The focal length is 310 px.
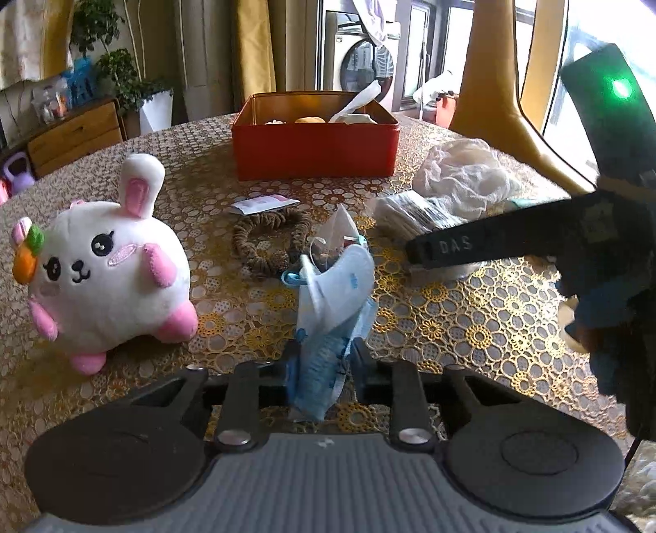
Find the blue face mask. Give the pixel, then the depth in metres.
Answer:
[334, 304], 0.135 metres

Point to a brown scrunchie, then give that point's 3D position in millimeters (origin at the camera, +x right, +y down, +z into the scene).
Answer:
(270, 241), at (-43, -24, 242)

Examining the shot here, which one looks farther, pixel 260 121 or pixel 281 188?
pixel 260 121

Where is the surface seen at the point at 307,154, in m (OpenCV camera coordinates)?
(-0.017, -0.121, 0.302)

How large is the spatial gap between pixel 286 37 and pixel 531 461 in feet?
5.31

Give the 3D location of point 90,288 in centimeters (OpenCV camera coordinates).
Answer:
(-11.2, 0.8, 11.7)

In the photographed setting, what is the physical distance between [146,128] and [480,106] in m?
1.48

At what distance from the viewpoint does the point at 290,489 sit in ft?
0.15

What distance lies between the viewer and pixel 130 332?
0.460ft

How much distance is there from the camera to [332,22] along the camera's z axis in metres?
1.21

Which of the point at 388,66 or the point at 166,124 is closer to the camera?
the point at 166,124

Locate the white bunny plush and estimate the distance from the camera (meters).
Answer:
[102,262], 0.119 meters

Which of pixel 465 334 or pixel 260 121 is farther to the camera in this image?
pixel 260 121

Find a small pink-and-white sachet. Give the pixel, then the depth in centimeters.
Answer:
(263,204), 24.6 centimeters

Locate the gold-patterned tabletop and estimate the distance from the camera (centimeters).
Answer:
[471, 320], 19.0 centimeters

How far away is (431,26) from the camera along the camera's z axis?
177.6cm

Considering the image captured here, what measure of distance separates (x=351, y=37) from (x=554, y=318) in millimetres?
1747

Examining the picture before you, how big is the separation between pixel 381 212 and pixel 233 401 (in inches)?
8.05

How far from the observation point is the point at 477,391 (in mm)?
80

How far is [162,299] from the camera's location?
0.14 metres

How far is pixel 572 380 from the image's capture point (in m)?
0.15

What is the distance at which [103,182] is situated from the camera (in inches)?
13.21

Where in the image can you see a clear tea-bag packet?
[339,229]
